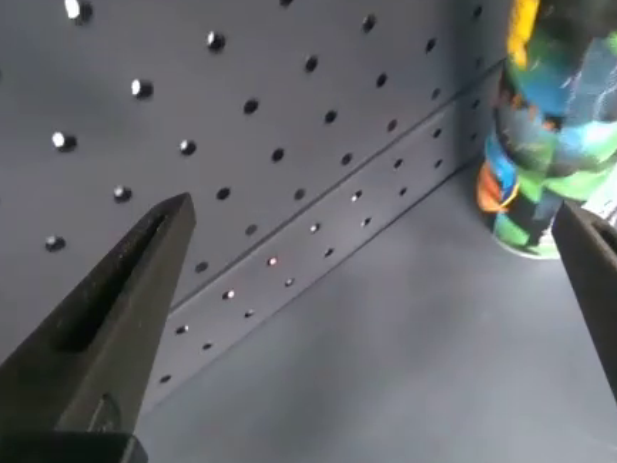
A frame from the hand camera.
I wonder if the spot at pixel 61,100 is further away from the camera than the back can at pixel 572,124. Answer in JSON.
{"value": false}

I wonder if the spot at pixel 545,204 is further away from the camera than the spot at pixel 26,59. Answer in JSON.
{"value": true}

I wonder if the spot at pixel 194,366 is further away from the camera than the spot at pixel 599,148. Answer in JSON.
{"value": true}

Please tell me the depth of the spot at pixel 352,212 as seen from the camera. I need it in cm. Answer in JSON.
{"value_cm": 22.3}

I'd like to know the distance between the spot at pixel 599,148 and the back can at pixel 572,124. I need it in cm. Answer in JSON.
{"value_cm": 1.7}

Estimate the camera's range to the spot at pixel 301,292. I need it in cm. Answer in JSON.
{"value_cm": 24.1}

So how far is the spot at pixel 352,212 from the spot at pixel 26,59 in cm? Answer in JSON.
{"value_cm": 14.5}

